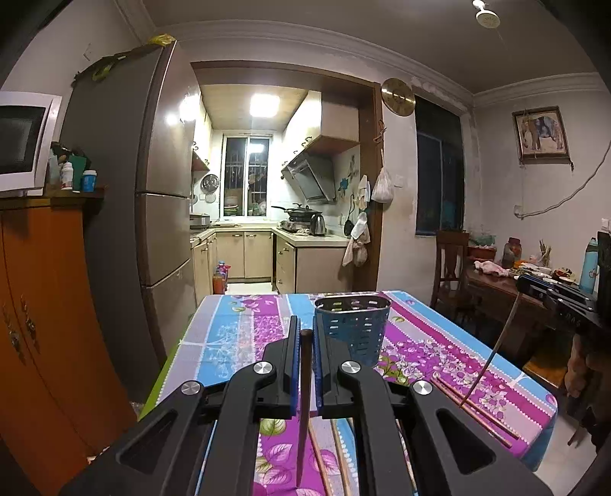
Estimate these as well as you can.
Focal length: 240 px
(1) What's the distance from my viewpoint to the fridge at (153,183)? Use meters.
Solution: 0.723 meters
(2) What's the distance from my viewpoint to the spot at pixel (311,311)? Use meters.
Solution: 0.713 meters
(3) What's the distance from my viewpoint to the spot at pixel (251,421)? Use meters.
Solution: 0.051 meters
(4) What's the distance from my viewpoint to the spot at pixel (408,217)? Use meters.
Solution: 1.743 meters
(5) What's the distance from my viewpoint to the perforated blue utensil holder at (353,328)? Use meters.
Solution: 0.404 meters
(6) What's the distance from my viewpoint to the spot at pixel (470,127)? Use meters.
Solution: 1.791 meters
